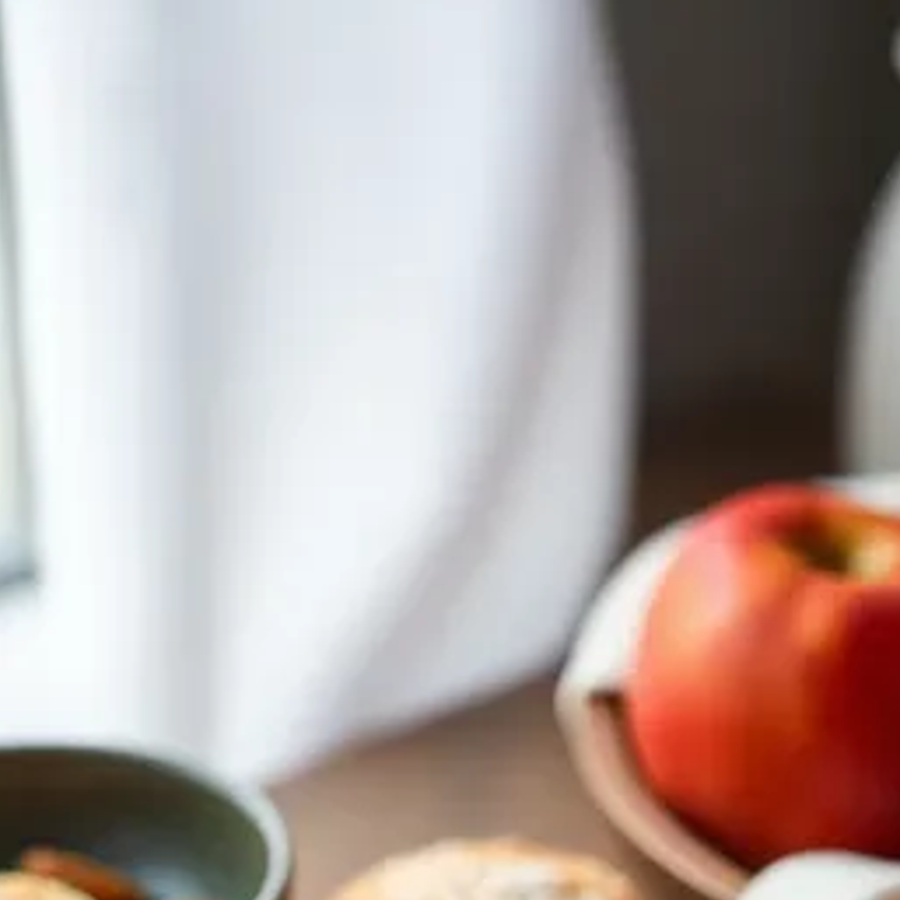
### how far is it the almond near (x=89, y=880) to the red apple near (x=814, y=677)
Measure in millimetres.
That's roughly 148 mm.

